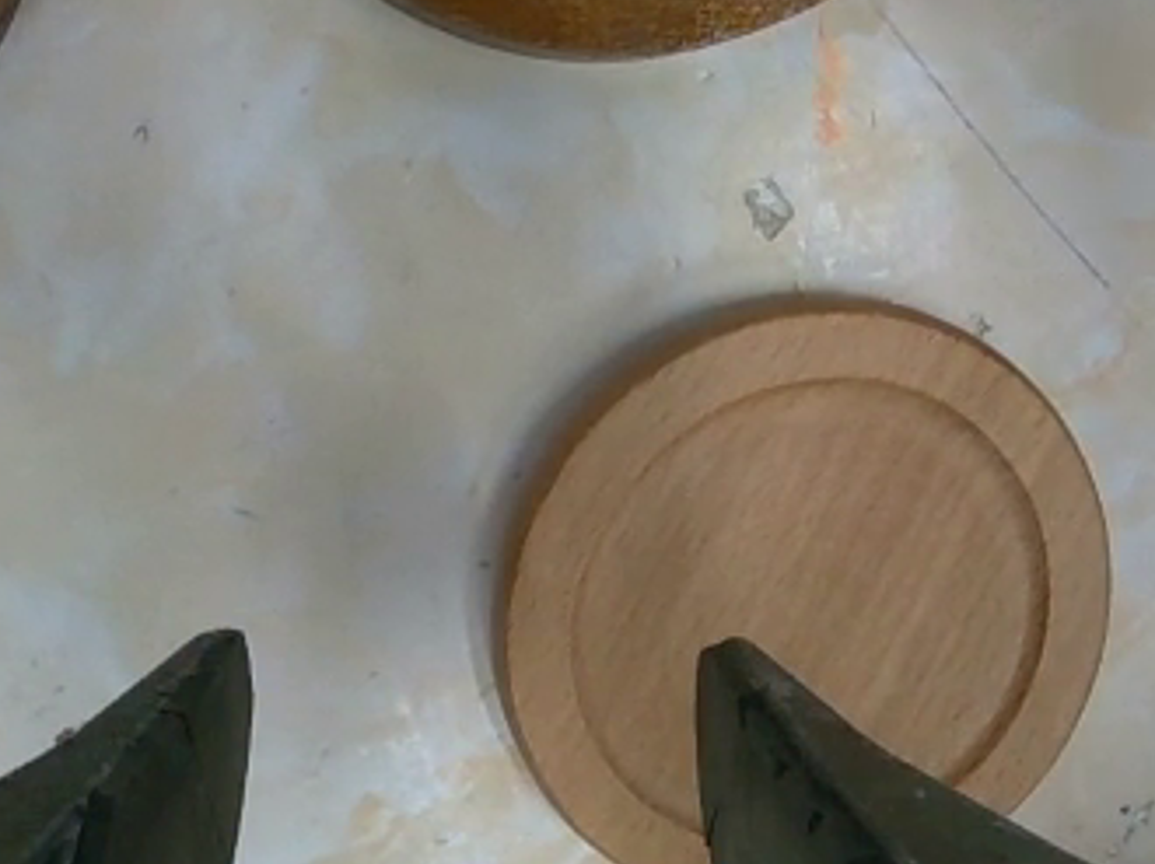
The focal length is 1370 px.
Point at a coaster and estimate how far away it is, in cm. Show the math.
Pixel: (841, 487)
Edges: (506, 673), (1097, 502)
Apparent size = sqrt((1097 - 506)^2 + (673 - 502)^2) = 615 px
Physical size: about 8.7 cm
Depth = focal length * physical size / apparent size = 1370 * 8.7 / 615 = 19.4 cm
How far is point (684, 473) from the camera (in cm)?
18.5
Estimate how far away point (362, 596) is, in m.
0.190
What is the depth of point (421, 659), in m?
0.193
